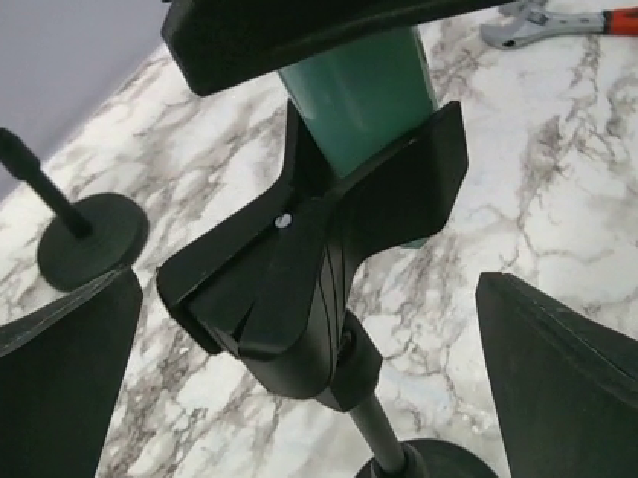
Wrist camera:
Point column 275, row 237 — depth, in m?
0.134 m
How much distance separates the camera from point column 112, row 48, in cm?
72.1 cm
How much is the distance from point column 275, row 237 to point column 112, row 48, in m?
0.675 m
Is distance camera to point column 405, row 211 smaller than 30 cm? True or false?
true
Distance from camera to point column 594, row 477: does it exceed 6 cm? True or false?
true
